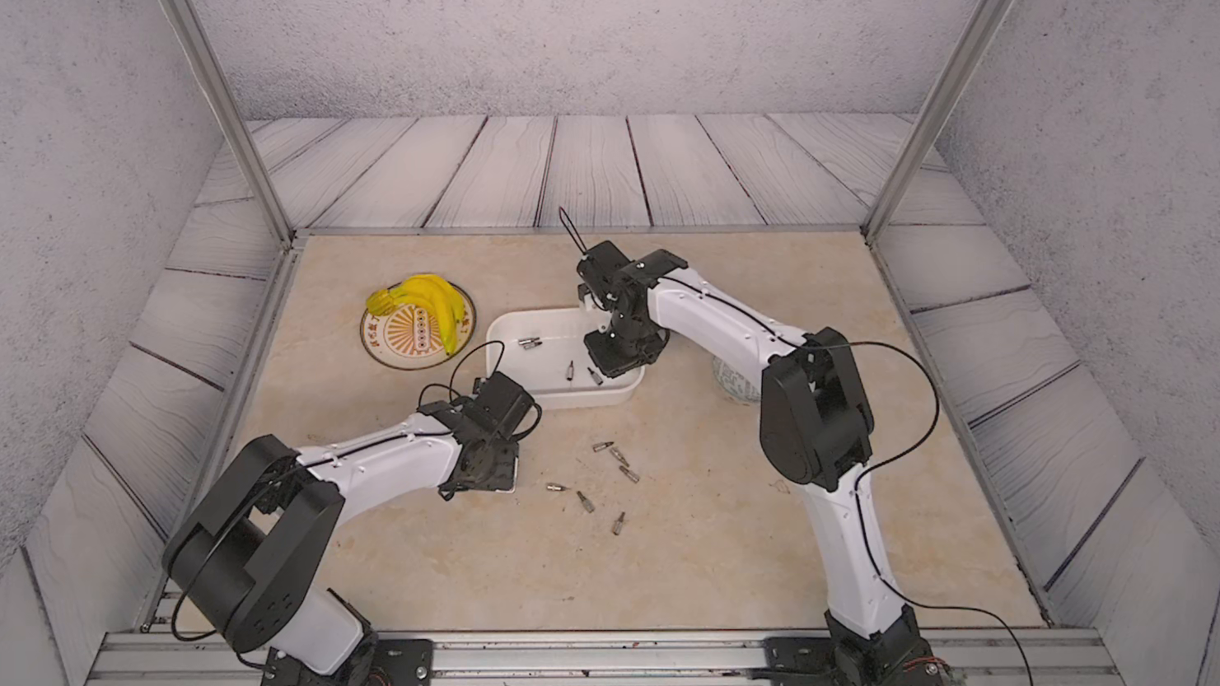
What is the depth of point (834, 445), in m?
0.58
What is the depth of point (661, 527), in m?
0.86
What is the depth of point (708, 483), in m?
0.91
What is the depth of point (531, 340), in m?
1.05
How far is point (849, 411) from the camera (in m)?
0.59
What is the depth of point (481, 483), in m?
0.79
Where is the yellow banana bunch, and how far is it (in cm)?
(446, 305), 103.3 cm
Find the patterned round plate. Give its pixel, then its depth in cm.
(408, 338), 106.4 cm
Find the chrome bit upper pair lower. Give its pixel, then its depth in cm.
(632, 475), 90.3 cm
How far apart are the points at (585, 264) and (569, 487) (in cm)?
32.8
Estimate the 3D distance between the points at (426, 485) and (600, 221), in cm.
76.0
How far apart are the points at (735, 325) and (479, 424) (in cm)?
30.7
